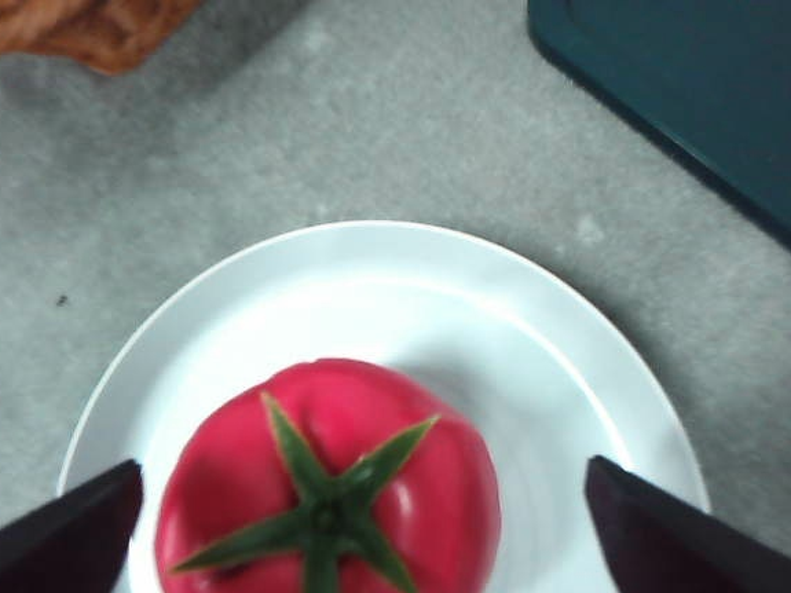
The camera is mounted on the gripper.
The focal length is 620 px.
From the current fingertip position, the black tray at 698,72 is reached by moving 10 cm right, 8 cm up and 11 cm forward.
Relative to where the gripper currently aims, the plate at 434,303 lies 2 cm right and 1 cm up.
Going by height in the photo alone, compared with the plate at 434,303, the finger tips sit lower.
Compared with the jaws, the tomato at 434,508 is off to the right.
